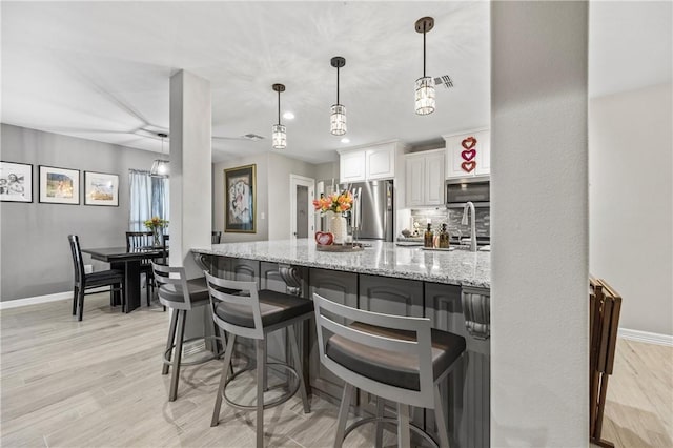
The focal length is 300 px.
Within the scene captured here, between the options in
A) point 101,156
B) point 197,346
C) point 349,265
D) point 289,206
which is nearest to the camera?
point 349,265

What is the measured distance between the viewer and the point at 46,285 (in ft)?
13.5

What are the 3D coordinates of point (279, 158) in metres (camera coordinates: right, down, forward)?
(-1.09, -1.25, 5.66)

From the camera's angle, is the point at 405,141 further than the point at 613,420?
Yes

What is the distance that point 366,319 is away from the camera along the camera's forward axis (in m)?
0.94

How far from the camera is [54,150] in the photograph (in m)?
4.19

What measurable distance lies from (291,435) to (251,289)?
0.87 metres

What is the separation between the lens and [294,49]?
2197 mm

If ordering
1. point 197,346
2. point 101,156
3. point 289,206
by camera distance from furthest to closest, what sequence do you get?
point 289,206 → point 101,156 → point 197,346

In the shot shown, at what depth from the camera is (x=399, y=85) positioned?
9.05 ft

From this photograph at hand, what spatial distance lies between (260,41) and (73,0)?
104 cm

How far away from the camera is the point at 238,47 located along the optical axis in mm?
2164

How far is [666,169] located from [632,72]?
973 mm

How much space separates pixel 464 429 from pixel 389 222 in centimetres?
344

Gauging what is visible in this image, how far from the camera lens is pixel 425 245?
2355mm

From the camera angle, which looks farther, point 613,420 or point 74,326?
point 74,326

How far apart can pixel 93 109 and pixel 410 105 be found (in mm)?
3512

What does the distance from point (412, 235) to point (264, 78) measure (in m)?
3.18

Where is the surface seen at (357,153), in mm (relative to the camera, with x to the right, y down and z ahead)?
(349, -1208, 5066)

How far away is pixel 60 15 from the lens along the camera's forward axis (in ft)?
5.94

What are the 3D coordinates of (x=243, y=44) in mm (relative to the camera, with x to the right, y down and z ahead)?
(-665, -1282, 2129)

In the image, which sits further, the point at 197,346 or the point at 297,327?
the point at 197,346

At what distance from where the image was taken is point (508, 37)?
0.80 meters
